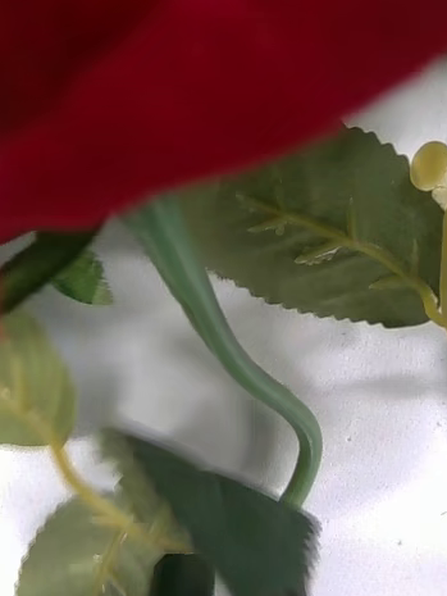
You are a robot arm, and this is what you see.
Query: Estimate the camera's range to the spot at (123, 549).
a: 9.8 centimeters
b: 6.1 centimeters
Result: a
Query: Has the spot at (355, 464) got more than 20 centimeters of space between it and the camera?
a: Yes
b: No
Result: b
Query: Depth to the spot at (387, 426), please.
a: 3.4 centimeters
b: 10.4 centimeters
c: 7.2 centimeters
d: 5.0 centimeters
Result: b
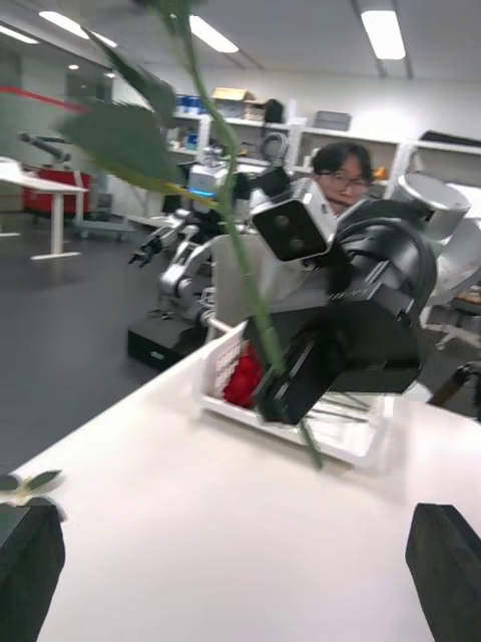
Query: Estimate the camera's range to the red bloom at (242, 379).
a: 122.1 centimeters
b: 31.9 centimeters
c: 78.0 centimeters
d: 49.9 centimeters
Result: c
Query: Has the spot at (117, 357) got more than 150 centimeters of space between it and the camera?
a: Yes
b: No
Result: a
Query: Depth to the spot at (236, 408), please.
a: 108.4 centimeters
b: 74.5 centimeters
Result: b
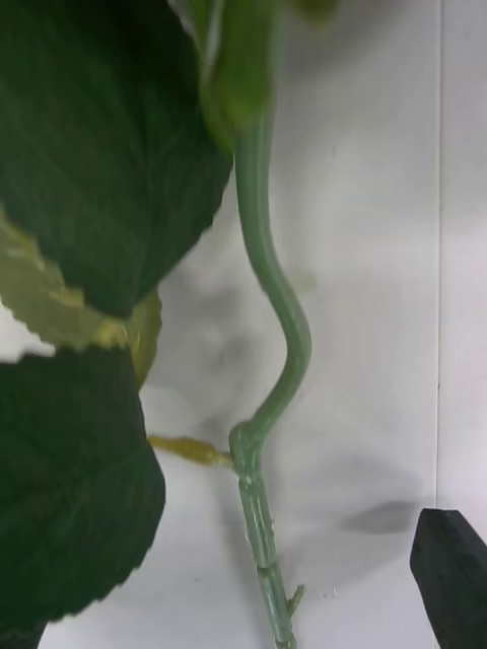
Query: Estimate the camera's range to the spot at (275, 312).
a: 8.2 centimeters
b: 24.4 centimeters
c: 4.8 centimeters
d: 14.2 centimeters
Result: a
Query: Has the green stem at (285, 303) got more than 16 centimeters of space between it and the camera?
a: Yes
b: No
Result: b
Query: Depth to the spot at (392, 222), please.
a: 7.7 centimeters
b: 11.9 centimeters
Result: a
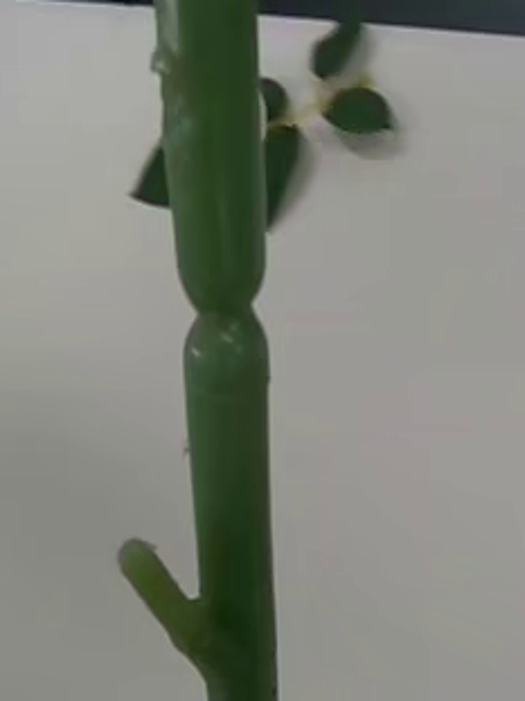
Query: Estimate the camera's range to the spot at (350, 474).
a: 82.2 centimeters
b: 40.3 centimeters
c: 168.0 centimeters
Result: b
Query: Has the spot at (334, 675) got more than 76 centimeters of space between it and the camera?
a: Yes
b: No
Result: b
Query: Depth to the spot at (28, 582), please.
a: 46.7 centimeters
b: 22.1 centimeters
Result: a
